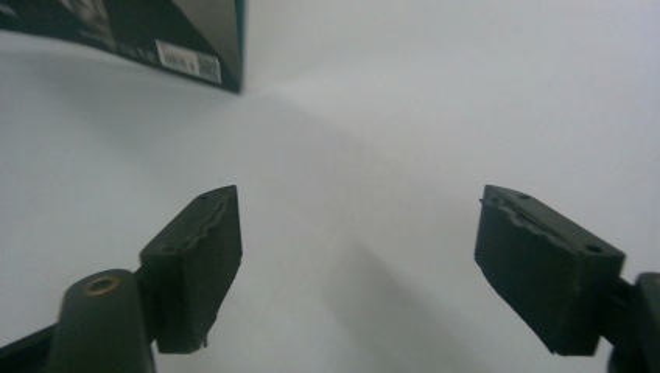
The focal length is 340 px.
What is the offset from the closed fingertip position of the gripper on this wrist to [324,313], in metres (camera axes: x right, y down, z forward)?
(-0.011, 0.044, 0.021)

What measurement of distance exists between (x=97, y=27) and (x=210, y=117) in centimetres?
8.6

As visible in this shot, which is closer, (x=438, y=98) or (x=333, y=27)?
(x=438, y=98)

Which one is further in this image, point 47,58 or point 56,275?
point 47,58

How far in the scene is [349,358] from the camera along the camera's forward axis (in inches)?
4.91

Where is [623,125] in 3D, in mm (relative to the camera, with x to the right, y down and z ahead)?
(163, -34, 186)

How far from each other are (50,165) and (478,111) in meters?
0.231

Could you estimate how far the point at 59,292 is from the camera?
0.447ft

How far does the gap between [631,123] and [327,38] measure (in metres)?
0.189

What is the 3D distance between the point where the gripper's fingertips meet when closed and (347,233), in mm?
42

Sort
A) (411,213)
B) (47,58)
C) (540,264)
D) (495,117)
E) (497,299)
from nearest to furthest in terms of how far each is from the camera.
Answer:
(540,264), (497,299), (411,213), (495,117), (47,58)

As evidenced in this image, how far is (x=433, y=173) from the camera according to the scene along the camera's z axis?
0.554ft

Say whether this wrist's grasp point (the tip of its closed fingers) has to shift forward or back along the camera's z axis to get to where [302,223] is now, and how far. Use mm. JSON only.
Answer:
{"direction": "forward", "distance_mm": 42}

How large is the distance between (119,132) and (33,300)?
0.297 ft

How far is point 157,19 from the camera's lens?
177 millimetres

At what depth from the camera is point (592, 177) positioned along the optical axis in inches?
6.54

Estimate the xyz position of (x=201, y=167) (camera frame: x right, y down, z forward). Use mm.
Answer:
(-65, -10, 172)

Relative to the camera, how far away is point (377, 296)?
13.6 centimetres

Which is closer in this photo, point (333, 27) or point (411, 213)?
point (411, 213)

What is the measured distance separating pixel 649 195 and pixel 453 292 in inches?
4.41

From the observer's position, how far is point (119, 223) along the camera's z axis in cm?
15.5

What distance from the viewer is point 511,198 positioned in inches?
3.36

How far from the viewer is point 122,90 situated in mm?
203

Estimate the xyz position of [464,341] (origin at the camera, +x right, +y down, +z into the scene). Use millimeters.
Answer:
(51, 59, 127)

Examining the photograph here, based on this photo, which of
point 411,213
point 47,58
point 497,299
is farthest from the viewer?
point 47,58

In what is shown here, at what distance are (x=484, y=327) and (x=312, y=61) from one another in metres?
0.178

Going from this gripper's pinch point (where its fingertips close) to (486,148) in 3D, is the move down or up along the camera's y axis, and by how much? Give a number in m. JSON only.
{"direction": "up", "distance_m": 0.026}
